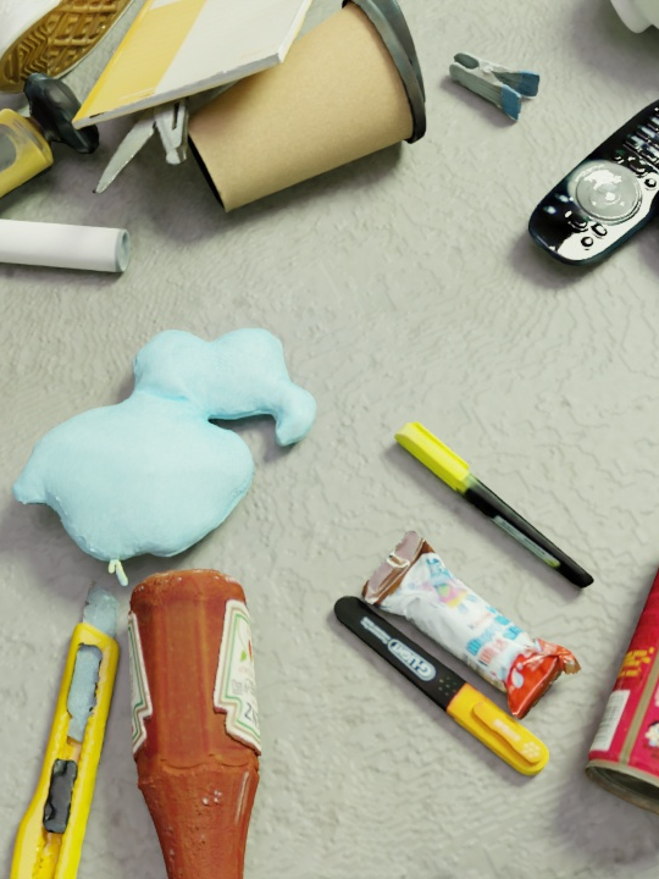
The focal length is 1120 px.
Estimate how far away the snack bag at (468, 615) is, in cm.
54.7
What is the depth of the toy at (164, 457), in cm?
60.0
